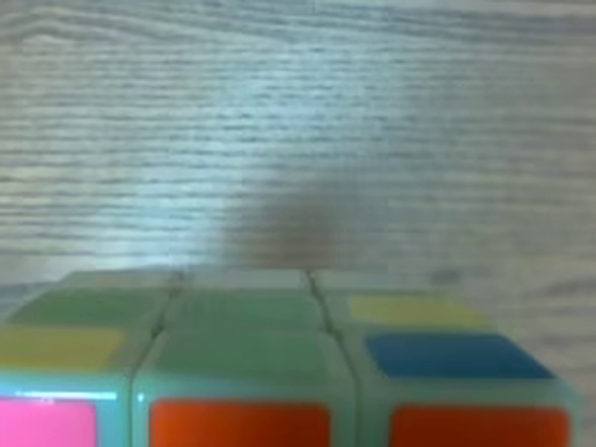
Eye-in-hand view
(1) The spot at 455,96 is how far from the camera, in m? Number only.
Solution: 0.267
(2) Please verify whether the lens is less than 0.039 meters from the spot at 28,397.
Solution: No.
